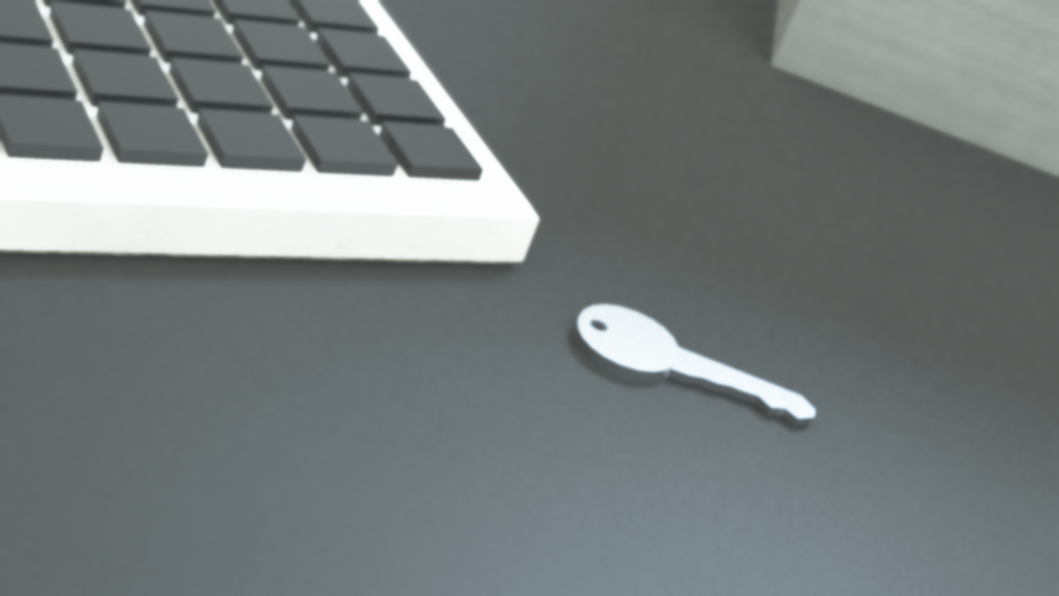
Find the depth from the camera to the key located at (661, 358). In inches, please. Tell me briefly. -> Approximately 13 in.
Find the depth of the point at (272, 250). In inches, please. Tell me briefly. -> Approximately 12 in.
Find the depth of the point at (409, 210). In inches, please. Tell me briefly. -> Approximately 13 in.
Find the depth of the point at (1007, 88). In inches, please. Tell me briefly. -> Approximately 19 in.
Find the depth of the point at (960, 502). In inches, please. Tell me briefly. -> Approximately 13 in.
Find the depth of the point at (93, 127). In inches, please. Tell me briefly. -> Approximately 12 in.
